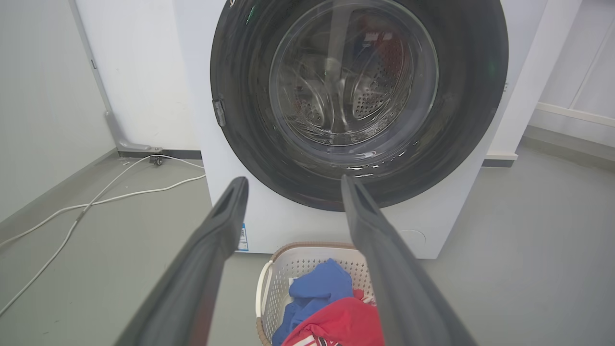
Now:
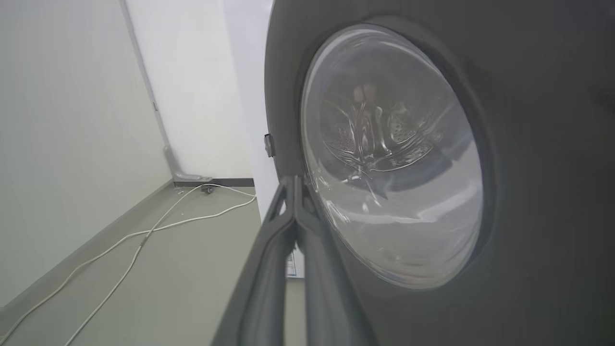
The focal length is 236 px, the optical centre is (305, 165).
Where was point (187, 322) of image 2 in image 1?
[128, 301]
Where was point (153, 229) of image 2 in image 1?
[91, 203]
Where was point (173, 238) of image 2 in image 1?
[115, 212]
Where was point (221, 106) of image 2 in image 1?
[172, 69]
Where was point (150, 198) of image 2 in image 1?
[89, 169]
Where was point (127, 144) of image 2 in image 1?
[58, 105]
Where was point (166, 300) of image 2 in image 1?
[104, 279]
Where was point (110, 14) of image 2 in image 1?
out of view
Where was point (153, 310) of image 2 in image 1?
[90, 289]
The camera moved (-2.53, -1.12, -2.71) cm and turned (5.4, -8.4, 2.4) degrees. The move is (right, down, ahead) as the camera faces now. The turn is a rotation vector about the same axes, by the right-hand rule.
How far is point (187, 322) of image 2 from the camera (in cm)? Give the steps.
Match in image 1: (128, 301)
Lens distortion: too large to triangulate
Depth by eye ≈ 61.5 cm
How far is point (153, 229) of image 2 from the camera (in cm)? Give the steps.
Match in image 1: (91, 203)
Lens distortion: too large to triangulate
Depth by eye ≈ 99.9 cm
